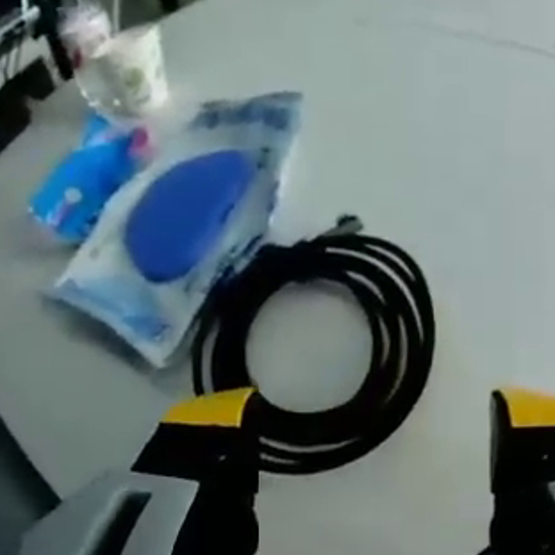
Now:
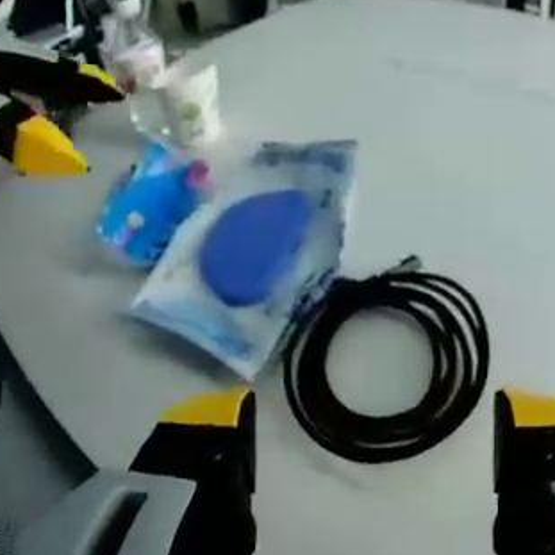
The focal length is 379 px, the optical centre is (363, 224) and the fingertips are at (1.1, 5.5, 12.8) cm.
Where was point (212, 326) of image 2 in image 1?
[128, 306]
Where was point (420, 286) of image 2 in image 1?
[359, 252]
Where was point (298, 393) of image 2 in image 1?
[211, 383]
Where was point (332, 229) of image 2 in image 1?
[265, 191]
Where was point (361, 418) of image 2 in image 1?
[290, 415]
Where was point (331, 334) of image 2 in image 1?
[254, 312]
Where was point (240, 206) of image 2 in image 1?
[171, 172]
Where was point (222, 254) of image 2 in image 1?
[147, 226]
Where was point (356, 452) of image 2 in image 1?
[286, 458]
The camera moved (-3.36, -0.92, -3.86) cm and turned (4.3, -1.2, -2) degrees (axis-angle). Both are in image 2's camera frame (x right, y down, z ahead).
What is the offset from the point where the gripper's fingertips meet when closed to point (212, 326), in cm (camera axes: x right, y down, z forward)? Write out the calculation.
In image 1: (128, 306)
Lens distortion: too large to triangulate
Estimated depth ≈ 21.5 cm
Right of the camera ≈ -9.3 cm
Down from the camera ≈ 6.3 cm
Offset = (right, down, depth) - fingertips = (-9.3, 6.3, 21.5) - (1.1, 5.5, 12.8) = (-10.4, 0.8, 8.7) cm
If I closed now, would that point be between the fingertips? no
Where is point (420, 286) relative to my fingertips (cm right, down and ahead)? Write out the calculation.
In image 1: (359, 252)
Lens distortion: small
Corrected for the turn = (359, 252) rotated by (-4.3, 1.2, 2) degrees = (365, 281)
Shift in x = 365 - 420 = -55 px
Pixels from centre = 365 - 363 = 2 px
Depth = (focal length · move right - pixels from centre · move ahead) / shift = (379 · (-3.36) - 2 · (-3.86)) / (-55) = (-1273.44 - (-7.72)) / (-55) = -1265.72 / (-55) = 23.0 cm
Right of the camera = (x - centre x) · depth / focal length = (420 - 363) · 23.0 / 379 = 3.5 cm
Down from the camera = (y - centre y) · depth / focal length = (286 - 224) · 23.0 / 379 = 3.8 cm
Offset = (right, down, depth) - fingertips = (3.5, 3.8, 23.0) - (1.1, 5.5, 12.8) = (2.4, -1.7, 10.2) cm
If I closed now, would that point be between the fingertips? no
